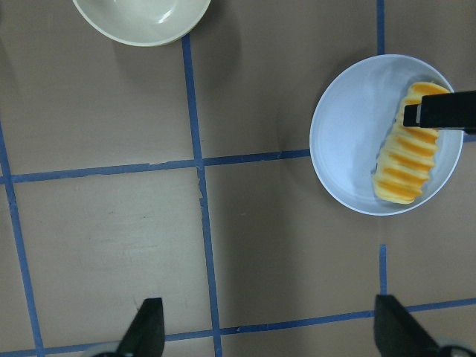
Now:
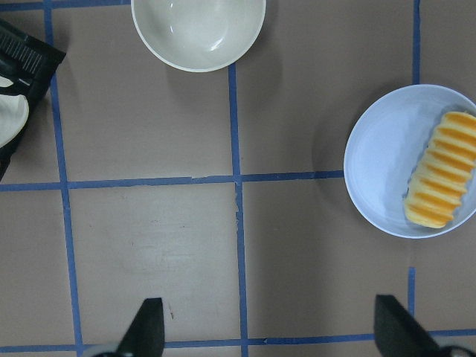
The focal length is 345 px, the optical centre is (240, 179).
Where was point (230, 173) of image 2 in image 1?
[191, 157]
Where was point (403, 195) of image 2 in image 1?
[372, 172]
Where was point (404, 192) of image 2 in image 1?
[373, 168]
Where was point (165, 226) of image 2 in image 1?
[124, 217]
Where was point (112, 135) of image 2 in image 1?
[58, 121]
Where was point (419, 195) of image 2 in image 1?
[387, 170]
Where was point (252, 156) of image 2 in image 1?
[213, 138]
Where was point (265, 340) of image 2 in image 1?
[237, 328]
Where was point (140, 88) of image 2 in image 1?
[85, 67]
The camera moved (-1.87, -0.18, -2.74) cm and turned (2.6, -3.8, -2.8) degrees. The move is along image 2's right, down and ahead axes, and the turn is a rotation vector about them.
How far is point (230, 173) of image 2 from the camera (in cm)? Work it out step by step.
Same point in image 1: (191, 157)
Lens distortion: small
With the camera's turn undone = (191, 157) rotated by (-2.6, 3.8, 2.8) degrees = (215, 171)
Disparity in x = 215 - 230 = -15 px
Pixels from centre = 215 - 240 = -25 px
Depth = (focal length × move right - pixels from centre × move ahead) / disparity = (345 × (-1.87) - (-25) × (-2.74)) / (-15) = (-645.15 - 68.5) / (-15) = -713.65 / (-15) = 47.6 cm
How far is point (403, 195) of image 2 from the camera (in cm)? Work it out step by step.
Same point in image 1: (372, 172)
Lens distortion: small
With the camera's turn undone = (372, 172) rotated by (-2.6, 3.8, 2.8) degrees = (399, 195)
Disparity in x = 399 - 403 = -4 px, too small to triangulate
Depth by eye ≈ 47.3 cm
